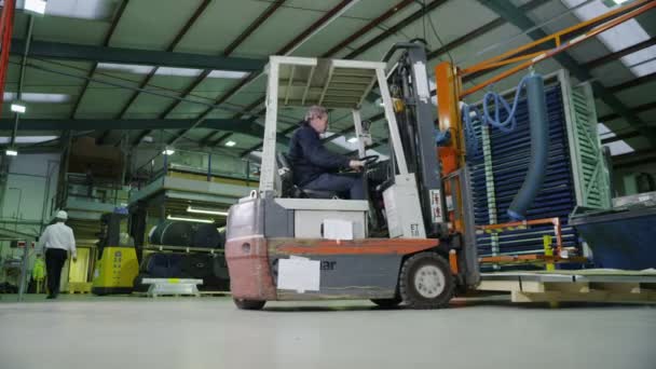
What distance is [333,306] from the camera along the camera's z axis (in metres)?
4.61

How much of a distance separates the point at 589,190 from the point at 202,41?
9.13m

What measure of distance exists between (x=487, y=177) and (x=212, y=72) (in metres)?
7.89

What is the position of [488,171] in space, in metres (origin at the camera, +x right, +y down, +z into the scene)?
(3.74, -0.32, 10.61)

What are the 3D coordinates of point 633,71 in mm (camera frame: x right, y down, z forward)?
(8074, -2976, 11984)

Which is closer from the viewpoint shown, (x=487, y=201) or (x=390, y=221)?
(x=390, y=221)

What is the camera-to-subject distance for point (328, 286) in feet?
12.4

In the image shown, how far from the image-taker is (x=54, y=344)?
1719 mm

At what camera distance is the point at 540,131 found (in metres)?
4.78

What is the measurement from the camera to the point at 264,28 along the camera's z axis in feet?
33.7

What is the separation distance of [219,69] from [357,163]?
26.3 ft

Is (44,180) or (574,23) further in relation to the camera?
(44,180)

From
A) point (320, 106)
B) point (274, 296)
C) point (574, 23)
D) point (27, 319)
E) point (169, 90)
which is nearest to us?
point (27, 319)

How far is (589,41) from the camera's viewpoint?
1075 cm

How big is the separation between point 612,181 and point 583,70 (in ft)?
9.58

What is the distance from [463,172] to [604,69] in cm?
971

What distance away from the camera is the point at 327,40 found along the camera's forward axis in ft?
36.6

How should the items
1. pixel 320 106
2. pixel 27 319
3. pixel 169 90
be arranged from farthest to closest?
pixel 169 90 > pixel 320 106 > pixel 27 319

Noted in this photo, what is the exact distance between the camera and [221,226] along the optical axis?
1500 cm

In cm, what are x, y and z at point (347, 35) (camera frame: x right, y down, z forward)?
(48, -361, 1097)

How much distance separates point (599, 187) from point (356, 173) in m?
7.86

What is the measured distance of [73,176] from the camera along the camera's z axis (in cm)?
1817

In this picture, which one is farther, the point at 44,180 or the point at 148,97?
the point at 44,180
